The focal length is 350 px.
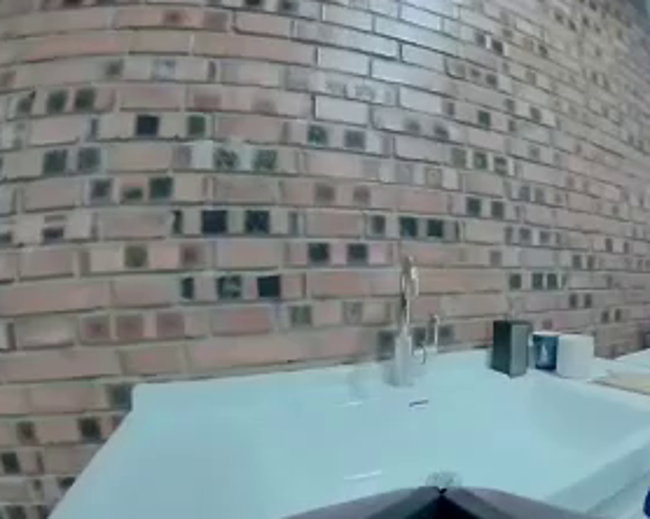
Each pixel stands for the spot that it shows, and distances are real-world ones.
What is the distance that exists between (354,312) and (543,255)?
0.556m

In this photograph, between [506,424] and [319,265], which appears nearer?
[506,424]

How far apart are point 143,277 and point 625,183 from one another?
1.423 m

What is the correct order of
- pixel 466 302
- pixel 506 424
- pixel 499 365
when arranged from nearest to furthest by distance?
pixel 506 424 < pixel 499 365 < pixel 466 302

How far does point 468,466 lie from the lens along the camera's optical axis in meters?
0.323

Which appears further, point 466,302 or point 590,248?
point 590,248

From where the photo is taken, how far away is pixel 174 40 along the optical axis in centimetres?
68.7

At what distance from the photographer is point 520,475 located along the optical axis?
0.279 metres

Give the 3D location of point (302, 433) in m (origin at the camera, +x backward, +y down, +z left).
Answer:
(-0.466, 0.240, 0.040)

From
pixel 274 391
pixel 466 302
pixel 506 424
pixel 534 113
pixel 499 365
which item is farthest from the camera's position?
pixel 534 113

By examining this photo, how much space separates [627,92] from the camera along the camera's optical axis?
99.0cm

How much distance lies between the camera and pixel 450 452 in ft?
1.201

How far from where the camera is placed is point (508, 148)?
2.738ft

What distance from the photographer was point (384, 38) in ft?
2.554

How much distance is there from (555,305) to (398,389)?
555 mm

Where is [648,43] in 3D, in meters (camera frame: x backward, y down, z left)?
(-1.075, -1.089, -1.370)

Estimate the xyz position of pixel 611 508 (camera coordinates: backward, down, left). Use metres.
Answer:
(-0.286, 0.325, -0.355)

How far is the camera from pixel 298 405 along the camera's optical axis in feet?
1.897

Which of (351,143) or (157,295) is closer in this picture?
(157,295)

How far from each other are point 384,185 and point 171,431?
60.0cm

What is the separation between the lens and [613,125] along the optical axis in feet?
3.125

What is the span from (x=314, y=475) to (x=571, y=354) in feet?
2.048

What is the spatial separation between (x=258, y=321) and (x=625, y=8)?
75.11 inches
